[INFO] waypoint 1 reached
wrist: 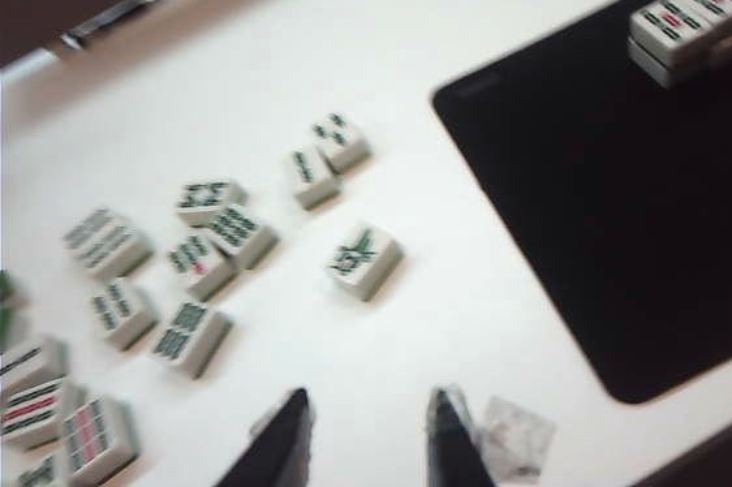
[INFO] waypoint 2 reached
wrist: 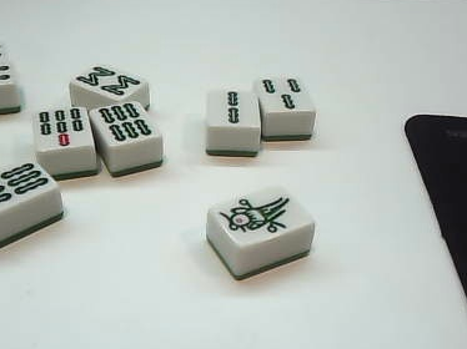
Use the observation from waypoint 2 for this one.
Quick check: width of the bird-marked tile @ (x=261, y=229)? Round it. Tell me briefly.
Just about 2 inches.

